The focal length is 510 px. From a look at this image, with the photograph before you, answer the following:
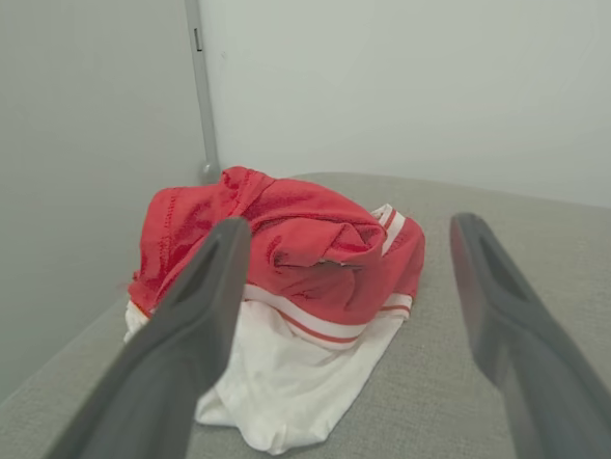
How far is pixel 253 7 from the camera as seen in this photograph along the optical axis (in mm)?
758

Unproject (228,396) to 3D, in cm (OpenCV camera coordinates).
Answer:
(-3.9, 8.5, 27.4)

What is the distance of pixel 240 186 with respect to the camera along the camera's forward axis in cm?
31.7

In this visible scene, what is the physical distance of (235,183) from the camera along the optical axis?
1.048 ft

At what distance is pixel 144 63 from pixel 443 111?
0.43m

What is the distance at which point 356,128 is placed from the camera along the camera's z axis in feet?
2.53

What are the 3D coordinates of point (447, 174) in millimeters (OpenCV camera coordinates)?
(212, -82, 737)

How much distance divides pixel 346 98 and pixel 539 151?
0.959ft

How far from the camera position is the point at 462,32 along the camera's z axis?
0.64m

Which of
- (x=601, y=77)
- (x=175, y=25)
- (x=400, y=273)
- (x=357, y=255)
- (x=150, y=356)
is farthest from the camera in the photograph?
(x=175, y=25)

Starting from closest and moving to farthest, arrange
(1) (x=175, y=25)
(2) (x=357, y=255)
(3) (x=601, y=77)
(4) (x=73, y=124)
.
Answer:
(2) (x=357, y=255), (3) (x=601, y=77), (4) (x=73, y=124), (1) (x=175, y=25)

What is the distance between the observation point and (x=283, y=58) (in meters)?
0.78

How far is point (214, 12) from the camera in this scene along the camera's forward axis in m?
0.79

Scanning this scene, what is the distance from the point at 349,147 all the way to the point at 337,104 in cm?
7.1

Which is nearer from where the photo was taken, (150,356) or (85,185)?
(150,356)

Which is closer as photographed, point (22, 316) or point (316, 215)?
point (316, 215)

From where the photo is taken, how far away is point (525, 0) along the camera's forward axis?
0.58 m

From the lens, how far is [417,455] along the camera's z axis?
255mm

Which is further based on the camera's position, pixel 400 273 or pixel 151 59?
pixel 151 59

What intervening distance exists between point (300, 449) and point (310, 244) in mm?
105

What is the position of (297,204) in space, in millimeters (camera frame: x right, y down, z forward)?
(-5, -16, 310)

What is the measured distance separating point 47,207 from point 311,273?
489 millimetres

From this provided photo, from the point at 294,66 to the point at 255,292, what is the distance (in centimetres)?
55.2
